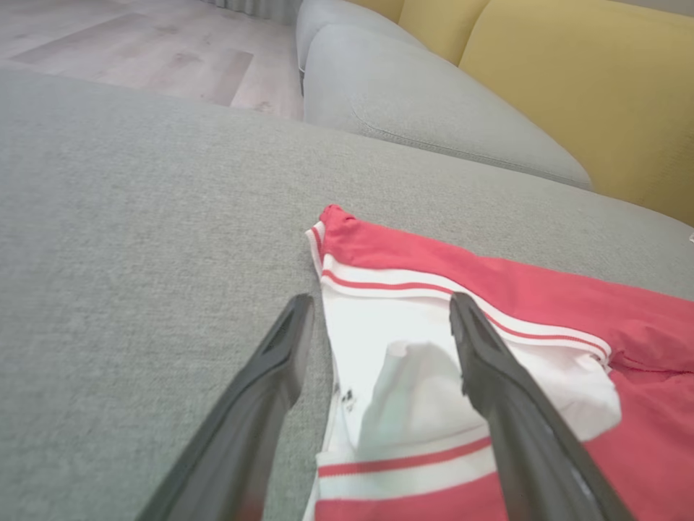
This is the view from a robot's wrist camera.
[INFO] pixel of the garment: <676, 391>
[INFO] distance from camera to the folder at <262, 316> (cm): not found
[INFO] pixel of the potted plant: not in frame
